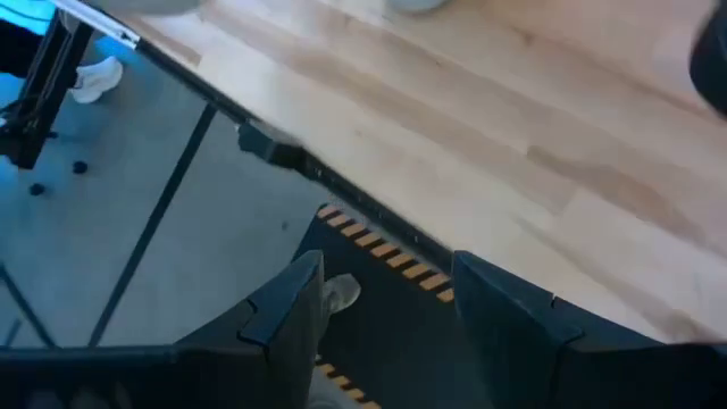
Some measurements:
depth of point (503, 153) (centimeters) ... 30.2
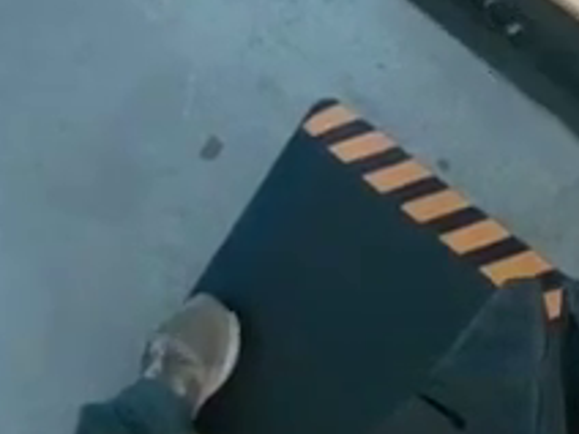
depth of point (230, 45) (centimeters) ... 122.3
